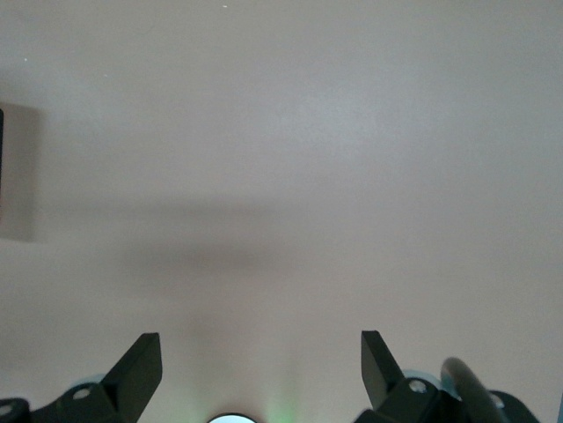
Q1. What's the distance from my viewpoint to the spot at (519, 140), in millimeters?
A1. 609 millimeters

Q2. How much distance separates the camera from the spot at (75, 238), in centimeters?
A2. 65.1 centimeters

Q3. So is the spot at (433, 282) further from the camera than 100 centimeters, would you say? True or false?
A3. false

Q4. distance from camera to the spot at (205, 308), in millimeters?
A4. 671 millimeters

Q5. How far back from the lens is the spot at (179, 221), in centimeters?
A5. 64.3 centimeters

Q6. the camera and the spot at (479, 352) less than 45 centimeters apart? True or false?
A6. false

